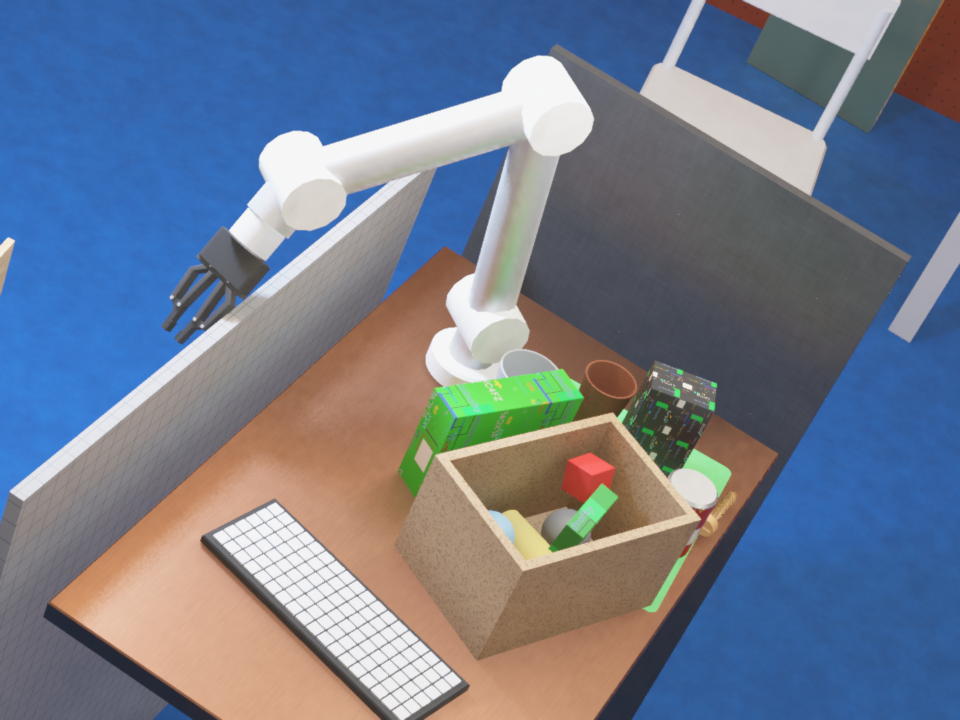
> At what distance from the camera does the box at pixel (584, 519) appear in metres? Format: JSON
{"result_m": 2.74}
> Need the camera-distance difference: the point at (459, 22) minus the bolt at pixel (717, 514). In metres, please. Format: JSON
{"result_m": 2.68}
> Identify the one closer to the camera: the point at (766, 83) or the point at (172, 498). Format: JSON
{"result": "point at (172, 498)"}
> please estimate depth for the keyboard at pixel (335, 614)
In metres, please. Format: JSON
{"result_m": 2.65}
